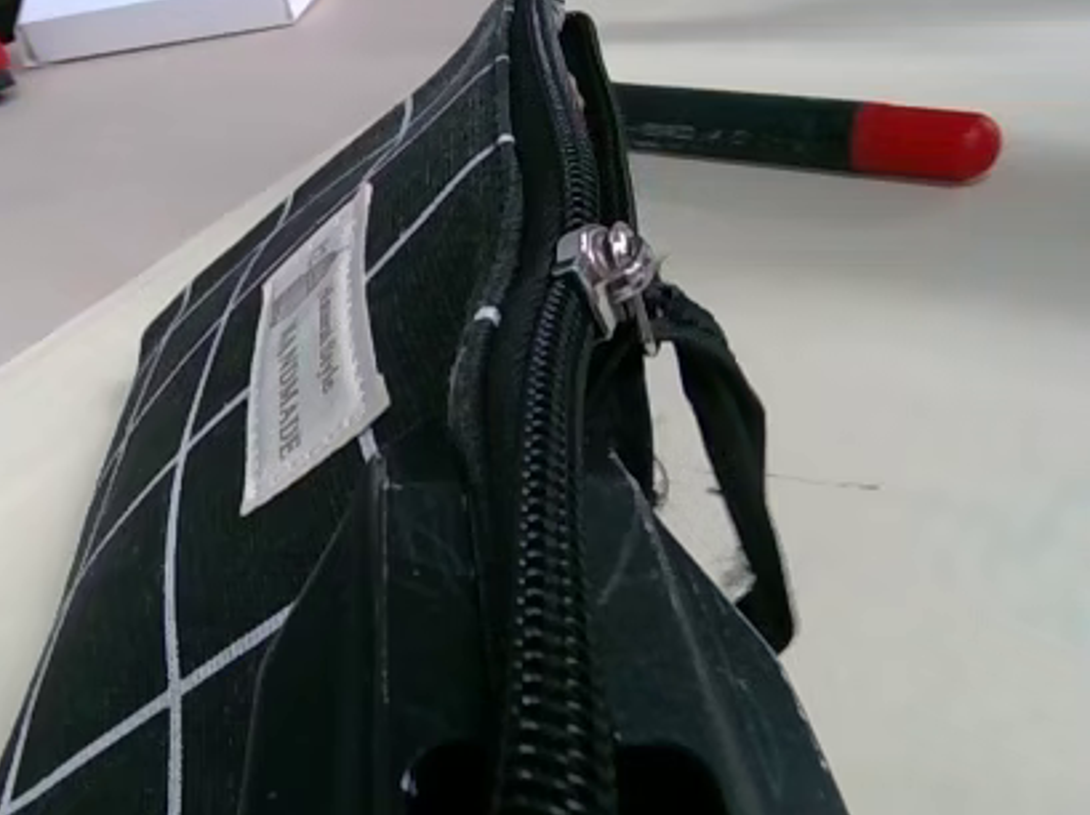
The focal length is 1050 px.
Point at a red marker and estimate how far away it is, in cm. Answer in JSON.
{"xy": [888, 139], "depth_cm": 27.3}
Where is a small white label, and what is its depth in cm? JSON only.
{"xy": [315, 392], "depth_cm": 14.7}
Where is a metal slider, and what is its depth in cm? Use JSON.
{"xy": [611, 259], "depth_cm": 10.4}
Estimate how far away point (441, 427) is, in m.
0.10
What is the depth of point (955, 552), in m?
0.17
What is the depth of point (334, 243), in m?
0.18
